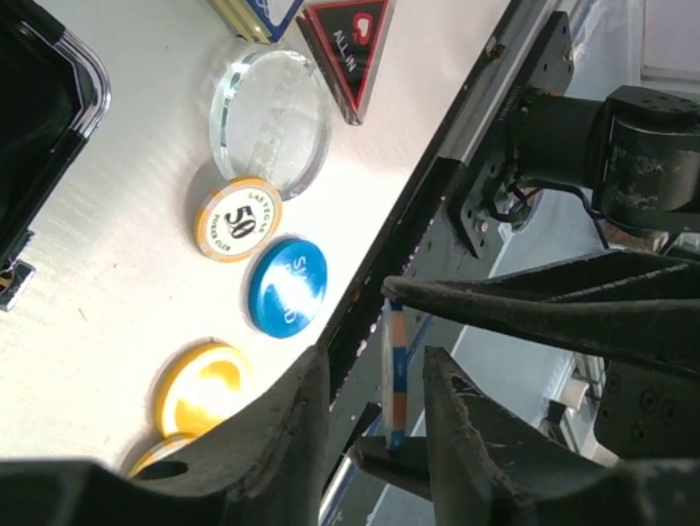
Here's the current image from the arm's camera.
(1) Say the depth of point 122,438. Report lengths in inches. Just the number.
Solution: 9.2
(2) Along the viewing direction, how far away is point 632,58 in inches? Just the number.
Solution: 25.6
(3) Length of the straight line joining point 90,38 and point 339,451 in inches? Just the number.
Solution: 10.9
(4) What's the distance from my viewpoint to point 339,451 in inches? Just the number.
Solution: 14.5
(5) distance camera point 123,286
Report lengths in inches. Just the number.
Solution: 8.5
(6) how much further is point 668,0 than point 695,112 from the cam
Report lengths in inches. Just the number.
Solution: 11.0
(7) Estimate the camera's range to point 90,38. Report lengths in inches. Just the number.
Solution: 7.2
